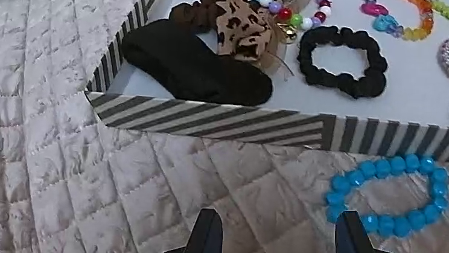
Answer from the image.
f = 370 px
Query: Which way must the camera pan, right or left, for the black scrunchie to arrive at the middle of the frame?
Result: right
Query: If a grasp were aimed at the exact centre of this view, on which side of the black scrunchie would the gripper close, left or right?
Result: left
